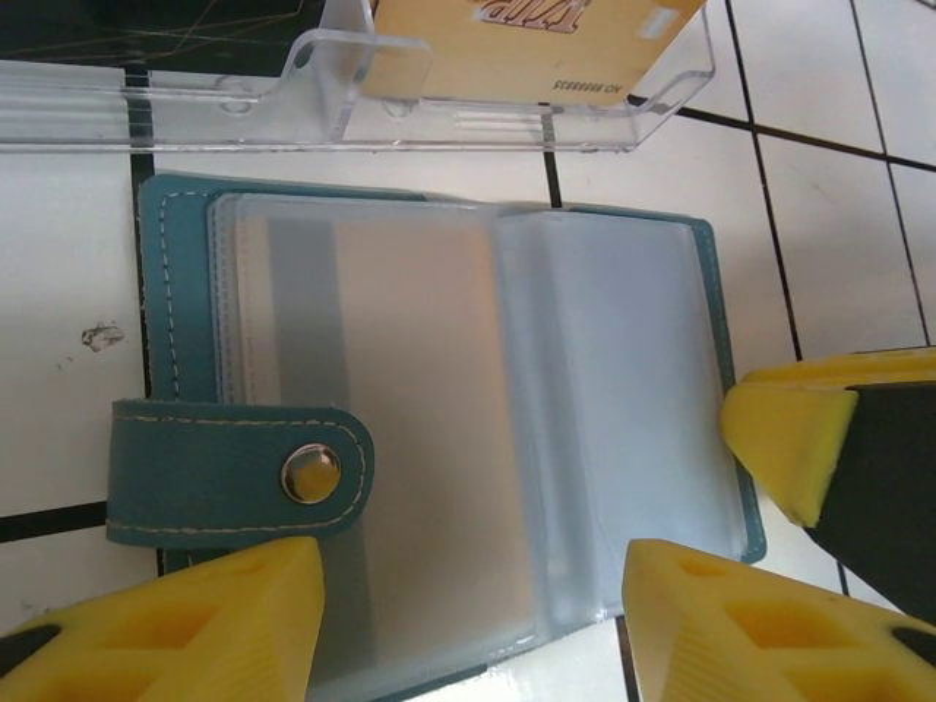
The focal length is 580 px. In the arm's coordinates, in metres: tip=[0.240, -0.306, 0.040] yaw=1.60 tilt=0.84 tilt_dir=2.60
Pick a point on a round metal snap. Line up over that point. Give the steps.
Round metal snap: pixel (310, 474)
Going straight down, the gripper lands at: (410, 549)
Error right in the picture ≈ -0.025 m
Error up in the picture ≈ 0.015 m
Picture right, in the arm's axes = (cos(yaw), sin(yaw)) = (cos(1.60), sin(1.60)) = (-0.029, 1.000)
Picture up, in the arm's axes = (-sin(yaw), cos(yaw)) = (-1.000, -0.029)
Move = error right × picture right + error up × picture up = -0.025 × (-0.029, 1.000) + 0.015 × (-1.000, -0.029) = (-0.014, -0.025) m
Target = tip + move = (0.240, -0.306) + (-0.014, -0.025) = (0.226, -0.331) m
Length of the move = √((-0.014)² + (-0.025)²) = 0.029 m
Lined up already (within 0.02 m)? 0.029 ≥ 0.02, so no
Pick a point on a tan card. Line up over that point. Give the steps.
Tan card: pixel (512, 44)
Going straight down, the gripper lands at: (410, 549)
Error right in the picture ≈ 0.016 m
Error up in the picture ≈ 0.113 m
Picture right, in the arm's axes = (cos(yaw), sin(yaw)) = (cos(1.60), sin(1.60)) = (-0.029, 1.000)
Picture up, in the arm's axes = (-sin(yaw), cos(yaw)) = (-1.000, -0.029)
Move = error right × picture right + error up × picture up = 0.016 × (-0.029, 1.000) + 0.113 × (-1.000, -0.029) = (-0.113, 0.013) m
Target = tip + move = (0.240, -0.306) + (-0.113, 0.013) = (0.127, -0.293) m
Length of the move = √((-0.113)² + 0.013²) = 0.114 m
Lined up already (within 0.02 m)? 0.114 ≥ 0.02, so no
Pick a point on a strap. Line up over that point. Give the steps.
Strap: pixel (190, 476)
Going straight down, the gripper lands at: (410, 549)
Error right in the picture ≈ -0.042 m
Error up in the picture ≈ 0.014 m
Picture right, in the arm's axes = (cos(yaw), sin(yaw)) = (cos(1.60), sin(1.60)) = (-0.029, 1.000)
Picture up, in the arm's axes = (-sin(yaw), cos(yaw)) = (-1.000, -0.029)
Move = error right × picture right + error up × picture up = -0.042 × (-0.029, 1.000) + 0.014 × (-1.000, -0.029) = (-0.013, -0.042) m
Target = tip + move = (0.240, -0.306) + (-0.013, -0.042) = (0.227, -0.348) m
Length of the move = √((-0.013)² + (-0.042)²) = 0.044 m
Lined up already (within 0.02 m)? 0.044 ≥ 0.02, so no
